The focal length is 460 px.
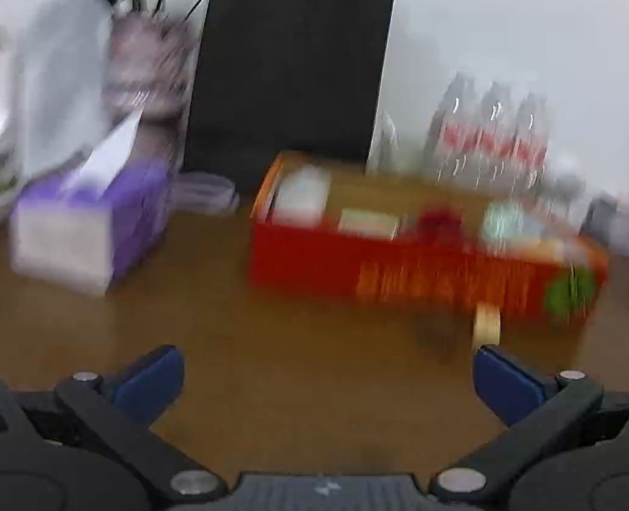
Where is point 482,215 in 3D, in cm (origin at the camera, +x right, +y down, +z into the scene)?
(21.9, -5.1, 56.9)

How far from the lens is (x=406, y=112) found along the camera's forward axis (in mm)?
694

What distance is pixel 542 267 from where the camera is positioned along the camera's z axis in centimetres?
35.9

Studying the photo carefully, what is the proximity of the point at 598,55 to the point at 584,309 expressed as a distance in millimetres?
530

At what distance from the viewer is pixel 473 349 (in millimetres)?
340

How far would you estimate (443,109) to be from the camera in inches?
26.09

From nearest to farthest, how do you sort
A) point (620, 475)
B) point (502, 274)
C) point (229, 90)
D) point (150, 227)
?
point (620, 475)
point (502, 274)
point (150, 227)
point (229, 90)

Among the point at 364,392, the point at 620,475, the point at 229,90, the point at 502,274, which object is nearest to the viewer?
the point at 620,475

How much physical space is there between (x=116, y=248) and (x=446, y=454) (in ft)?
0.914

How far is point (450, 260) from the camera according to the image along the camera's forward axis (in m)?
0.357

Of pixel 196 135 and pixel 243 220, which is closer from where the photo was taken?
pixel 243 220

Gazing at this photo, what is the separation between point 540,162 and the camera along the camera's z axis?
0.659 m

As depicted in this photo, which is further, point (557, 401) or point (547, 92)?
point (547, 92)

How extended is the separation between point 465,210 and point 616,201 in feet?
1.139

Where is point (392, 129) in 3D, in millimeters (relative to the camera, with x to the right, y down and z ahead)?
(124, -200, 702)

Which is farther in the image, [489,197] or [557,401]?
[489,197]

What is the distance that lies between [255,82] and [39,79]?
1.486 ft

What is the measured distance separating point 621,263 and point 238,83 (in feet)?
2.092

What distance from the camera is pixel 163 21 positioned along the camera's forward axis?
54.5 cm

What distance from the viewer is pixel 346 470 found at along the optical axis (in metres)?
0.217

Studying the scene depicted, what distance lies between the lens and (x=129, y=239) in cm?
36.3

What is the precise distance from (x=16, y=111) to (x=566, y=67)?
2.647 ft

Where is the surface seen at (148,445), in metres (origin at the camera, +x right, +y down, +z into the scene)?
(-0.029, 0.033, 0.072)
